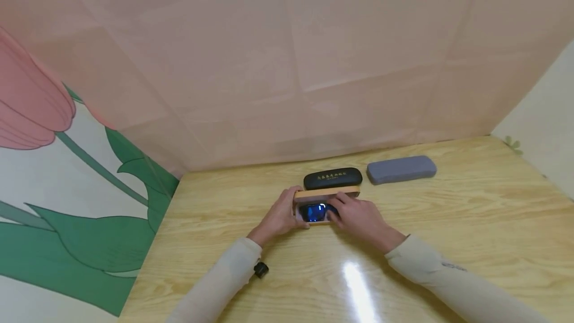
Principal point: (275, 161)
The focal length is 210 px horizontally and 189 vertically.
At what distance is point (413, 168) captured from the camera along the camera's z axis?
1.795 feet

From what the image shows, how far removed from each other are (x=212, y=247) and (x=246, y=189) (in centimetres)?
20.3

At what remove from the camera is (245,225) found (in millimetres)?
581

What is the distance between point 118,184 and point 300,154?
1.620 ft

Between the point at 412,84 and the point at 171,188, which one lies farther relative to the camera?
the point at 171,188

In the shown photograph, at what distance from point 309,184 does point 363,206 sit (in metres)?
0.186

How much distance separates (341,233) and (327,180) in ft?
0.544

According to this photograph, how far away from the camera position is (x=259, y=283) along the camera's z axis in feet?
1.543

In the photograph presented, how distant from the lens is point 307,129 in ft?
1.915

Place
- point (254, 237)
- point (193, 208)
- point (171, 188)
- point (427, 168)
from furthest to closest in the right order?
point (171, 188), point (193, 208), point (427, 168), point (254, 237)

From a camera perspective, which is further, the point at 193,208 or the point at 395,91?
the point at 193,208

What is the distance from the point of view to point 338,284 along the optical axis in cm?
43.4

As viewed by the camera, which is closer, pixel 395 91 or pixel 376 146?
pixel 395 91

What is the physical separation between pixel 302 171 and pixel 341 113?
0.228 metres

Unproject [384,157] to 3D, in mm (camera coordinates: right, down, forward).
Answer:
(331, -12, 646)

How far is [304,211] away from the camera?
555mm

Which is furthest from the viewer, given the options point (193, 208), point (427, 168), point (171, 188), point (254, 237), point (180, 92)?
point (171, 188)

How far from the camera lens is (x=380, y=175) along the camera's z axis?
556 millimetres

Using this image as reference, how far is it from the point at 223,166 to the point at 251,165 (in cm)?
10.1

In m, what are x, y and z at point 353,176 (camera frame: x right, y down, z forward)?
(0.213, 0.047, 0.583)

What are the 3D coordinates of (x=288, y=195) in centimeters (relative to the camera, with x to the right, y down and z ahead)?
(3.0, 8.9, 50.2)

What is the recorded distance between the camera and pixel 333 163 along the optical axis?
67.6 centimetres

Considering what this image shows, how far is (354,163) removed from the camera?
63.9 cm
